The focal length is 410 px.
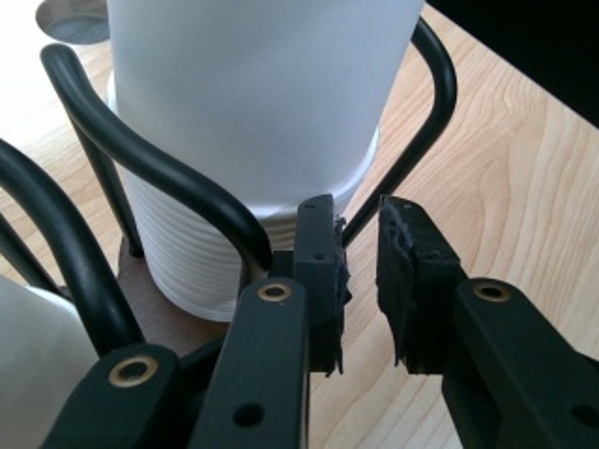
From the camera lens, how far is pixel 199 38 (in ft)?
0.225

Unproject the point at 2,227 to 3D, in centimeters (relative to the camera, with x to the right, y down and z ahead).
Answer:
(-7.8, 0.1, 11.0)

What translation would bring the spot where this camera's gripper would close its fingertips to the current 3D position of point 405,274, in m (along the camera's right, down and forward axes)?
(0.006, 0.008, -0.031)

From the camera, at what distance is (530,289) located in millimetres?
235

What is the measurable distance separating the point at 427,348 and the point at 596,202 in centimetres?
28.2

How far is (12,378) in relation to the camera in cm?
7.3

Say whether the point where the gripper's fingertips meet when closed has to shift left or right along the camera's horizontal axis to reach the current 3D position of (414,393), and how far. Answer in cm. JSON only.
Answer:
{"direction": "right", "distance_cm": 4.1}

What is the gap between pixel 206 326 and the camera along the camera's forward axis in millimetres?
177

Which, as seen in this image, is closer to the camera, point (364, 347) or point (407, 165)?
point (407, 165)

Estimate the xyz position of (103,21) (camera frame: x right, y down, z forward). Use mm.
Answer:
(-131, -136, 277)

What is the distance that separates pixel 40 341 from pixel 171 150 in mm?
48

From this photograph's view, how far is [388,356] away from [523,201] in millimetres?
152

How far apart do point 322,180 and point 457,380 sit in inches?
1.86

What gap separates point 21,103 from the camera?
225mm

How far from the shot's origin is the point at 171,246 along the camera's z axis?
128mm

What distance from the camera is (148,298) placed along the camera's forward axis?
17.8cm

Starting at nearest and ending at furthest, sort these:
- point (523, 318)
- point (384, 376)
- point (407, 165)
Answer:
point (523, 318), point (407, 165), point (384, 376)

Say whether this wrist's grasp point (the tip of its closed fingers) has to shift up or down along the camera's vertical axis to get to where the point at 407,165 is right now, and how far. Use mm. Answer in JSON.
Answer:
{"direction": "up", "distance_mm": 22}

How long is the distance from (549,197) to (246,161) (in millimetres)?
264

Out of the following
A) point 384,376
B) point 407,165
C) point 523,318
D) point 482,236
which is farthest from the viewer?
point 482,236

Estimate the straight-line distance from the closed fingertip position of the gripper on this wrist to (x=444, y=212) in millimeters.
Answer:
158

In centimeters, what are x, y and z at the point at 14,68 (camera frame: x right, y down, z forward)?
(-16.2, -8.9, 23.6)

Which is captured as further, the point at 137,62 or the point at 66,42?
the point at 66,42

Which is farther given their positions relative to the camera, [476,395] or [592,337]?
[592,337]

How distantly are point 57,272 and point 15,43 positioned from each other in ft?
0.497

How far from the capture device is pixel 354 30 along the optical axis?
0.228ft

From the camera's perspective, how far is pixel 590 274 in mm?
251
